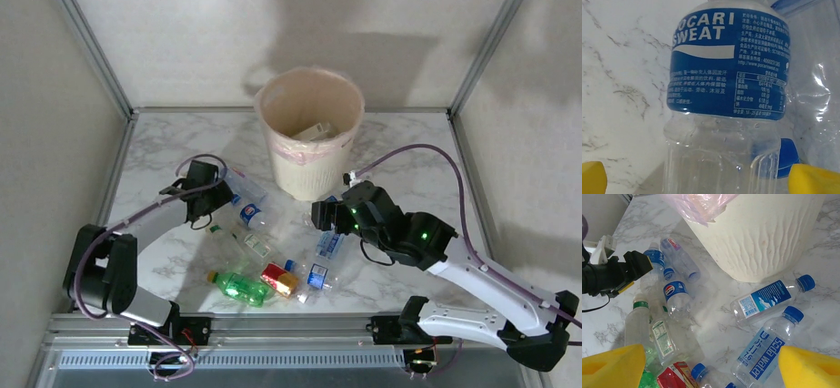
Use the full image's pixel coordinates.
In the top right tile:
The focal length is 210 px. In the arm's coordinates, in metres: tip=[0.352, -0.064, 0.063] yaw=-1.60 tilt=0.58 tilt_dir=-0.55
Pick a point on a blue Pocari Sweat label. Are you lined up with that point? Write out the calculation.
Blue Pocari Sweat label: pixel (725, 89)
Spot straight below the gripper: (677, 152)
Offset right in the image: about 0.008 m
Offset up in the image: about 0.038 m
Image right, in the arm's axes = (cos(yaw), sin(yaw)) = (cos(-1.60), sin(-1.60)) = (-0.029, -1.000)
Image up, in the arm's axes = (-sin(yaw), cos(yaw)) = (1.000, -0.029)
Move = offset right * image right + offset up * image up = 0.008 * (-0.029, -1.000) + 0.038 * (1.000, -0.029) = (0.038, -0.009) m
New position = tip + move = (0.352, -0.064) + (0.038, -0.009) = (0.390, -0.073) m
Distance to move = sqrt(0.038^2 + (-0.009)^2) = 0.039 m
Lined up (within 0.02 m)? 0.039 >= 0.02, so no
